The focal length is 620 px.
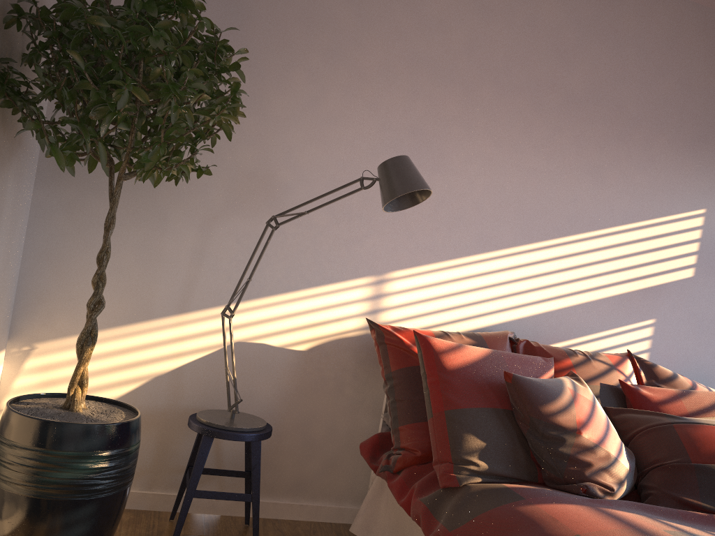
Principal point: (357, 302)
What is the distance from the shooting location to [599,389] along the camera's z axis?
2.78 m

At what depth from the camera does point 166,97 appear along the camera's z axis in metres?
1.74

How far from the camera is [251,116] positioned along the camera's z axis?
2.69 metres

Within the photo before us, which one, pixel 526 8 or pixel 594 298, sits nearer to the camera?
pixel 526 8

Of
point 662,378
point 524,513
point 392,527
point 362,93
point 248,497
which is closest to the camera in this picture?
point 524,513

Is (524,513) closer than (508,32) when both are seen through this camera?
Yes

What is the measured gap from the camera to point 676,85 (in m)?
3.28

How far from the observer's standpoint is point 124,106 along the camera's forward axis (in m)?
1.73

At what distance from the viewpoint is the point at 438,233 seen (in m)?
2.97

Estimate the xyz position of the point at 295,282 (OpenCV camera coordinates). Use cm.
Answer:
(-28, -9, 279)

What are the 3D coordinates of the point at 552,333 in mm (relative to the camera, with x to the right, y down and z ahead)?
(1001, 160, 3170)

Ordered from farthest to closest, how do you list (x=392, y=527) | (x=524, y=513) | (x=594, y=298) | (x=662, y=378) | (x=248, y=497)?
(x=594, y=298), (x=662, y=378), (x=392, y=527), (x=248, y=497), (x=524, y=513)

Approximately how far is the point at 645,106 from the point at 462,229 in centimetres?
123

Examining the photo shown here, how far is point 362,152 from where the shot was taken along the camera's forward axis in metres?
2.84

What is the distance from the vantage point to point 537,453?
88.7 inches

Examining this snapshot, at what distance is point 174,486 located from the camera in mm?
2704

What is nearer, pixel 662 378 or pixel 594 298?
pixel 662 378

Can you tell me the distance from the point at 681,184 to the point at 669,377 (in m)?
1.07

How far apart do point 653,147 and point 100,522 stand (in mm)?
3107

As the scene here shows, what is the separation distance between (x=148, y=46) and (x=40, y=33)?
41 centimetres

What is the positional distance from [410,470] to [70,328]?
1498 mm

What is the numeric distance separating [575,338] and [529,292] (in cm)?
37

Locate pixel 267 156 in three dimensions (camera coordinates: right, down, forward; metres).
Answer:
(-0.40, -0.64, 2.72)
